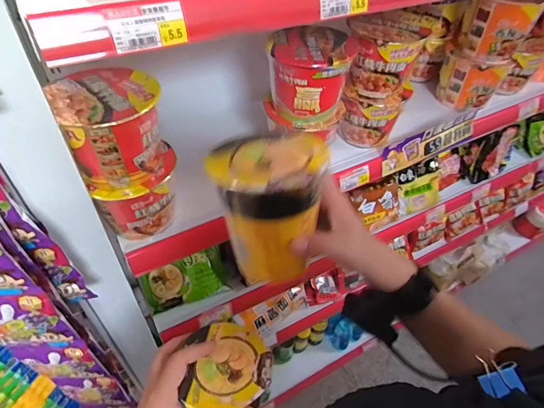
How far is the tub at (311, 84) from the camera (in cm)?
56.6
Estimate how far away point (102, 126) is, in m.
0.411
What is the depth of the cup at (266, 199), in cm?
35.2
